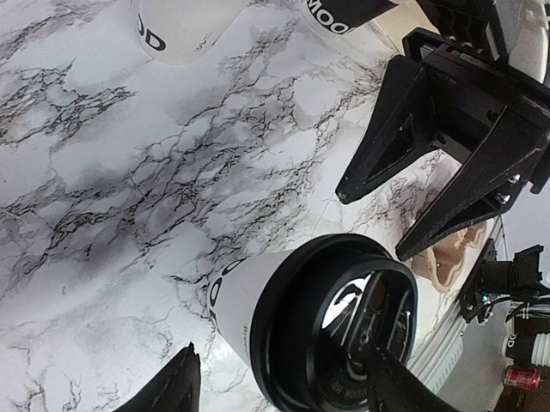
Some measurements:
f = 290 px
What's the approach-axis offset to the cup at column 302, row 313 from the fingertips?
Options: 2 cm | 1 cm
1 cm
